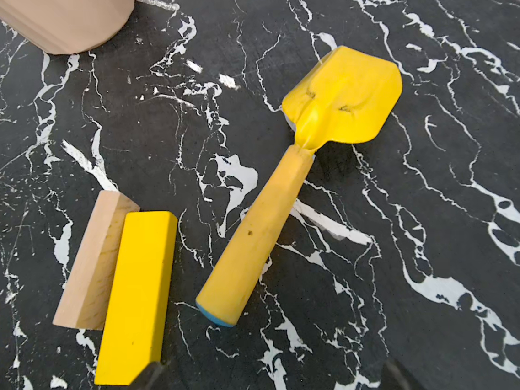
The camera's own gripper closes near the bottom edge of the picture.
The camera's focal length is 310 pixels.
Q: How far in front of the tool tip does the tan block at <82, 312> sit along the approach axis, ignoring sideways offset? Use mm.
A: Approx. 62 millimetres.
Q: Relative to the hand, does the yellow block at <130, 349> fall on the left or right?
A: Left, I think.
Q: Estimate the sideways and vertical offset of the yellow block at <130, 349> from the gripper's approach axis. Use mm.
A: Go 79 millimetres left and 53 millimetres down.
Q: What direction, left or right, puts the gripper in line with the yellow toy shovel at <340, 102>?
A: I'd say right.
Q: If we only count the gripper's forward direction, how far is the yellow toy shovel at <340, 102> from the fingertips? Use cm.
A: Around 13.2 centimetres forward.
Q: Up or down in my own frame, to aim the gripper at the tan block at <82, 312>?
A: Go down.
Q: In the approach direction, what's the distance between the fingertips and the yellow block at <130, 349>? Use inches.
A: 2.0 inches or so.
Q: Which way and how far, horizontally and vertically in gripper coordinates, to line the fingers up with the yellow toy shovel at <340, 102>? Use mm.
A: You'd move 39 millimetres right and 54 millimetres up.
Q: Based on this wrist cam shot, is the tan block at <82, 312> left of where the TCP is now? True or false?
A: true
